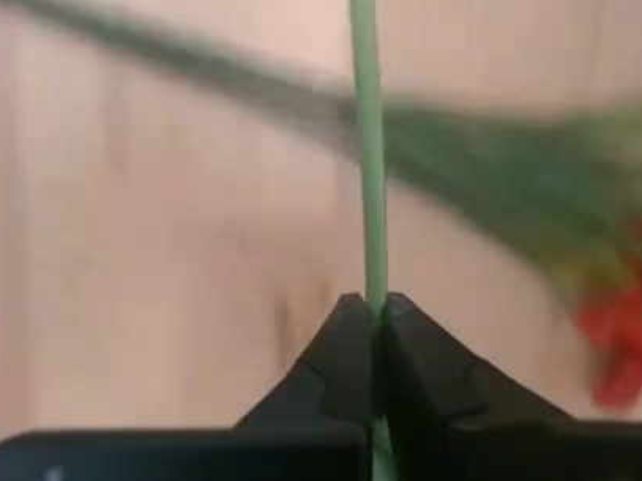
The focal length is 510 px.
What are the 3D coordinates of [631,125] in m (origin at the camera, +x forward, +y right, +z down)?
(0.186, 0.113, -0.042)

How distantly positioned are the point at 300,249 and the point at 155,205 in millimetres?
47

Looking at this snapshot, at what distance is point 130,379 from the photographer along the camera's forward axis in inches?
6.31

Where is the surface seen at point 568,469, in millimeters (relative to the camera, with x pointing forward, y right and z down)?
(37, 18, 16)

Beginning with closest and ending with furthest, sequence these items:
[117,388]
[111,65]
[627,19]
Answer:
[111,65], [117,388], [627,19]

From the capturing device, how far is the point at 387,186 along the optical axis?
0.17 m

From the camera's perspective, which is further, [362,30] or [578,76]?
[578,76]

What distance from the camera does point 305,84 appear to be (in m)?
0.15

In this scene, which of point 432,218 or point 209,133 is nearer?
point 209,133

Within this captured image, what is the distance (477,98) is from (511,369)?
0.10 metres

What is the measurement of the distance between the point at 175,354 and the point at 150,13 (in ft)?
0.33

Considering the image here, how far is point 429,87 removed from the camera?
0.540 ft

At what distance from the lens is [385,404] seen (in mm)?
84

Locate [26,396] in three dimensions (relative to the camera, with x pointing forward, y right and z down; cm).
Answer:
(15.3, -8.9, 4.7)

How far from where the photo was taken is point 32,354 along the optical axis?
15.1 cm

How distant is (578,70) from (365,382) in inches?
6.31

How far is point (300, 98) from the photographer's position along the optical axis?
155mm

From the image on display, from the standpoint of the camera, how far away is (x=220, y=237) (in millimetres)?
158

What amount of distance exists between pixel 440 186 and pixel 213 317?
0.279ft

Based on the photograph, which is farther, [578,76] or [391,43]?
[578,76]

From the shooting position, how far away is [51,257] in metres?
0.15

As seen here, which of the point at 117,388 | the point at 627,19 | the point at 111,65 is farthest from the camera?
the point at 627,19

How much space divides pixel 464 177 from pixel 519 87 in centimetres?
3.8
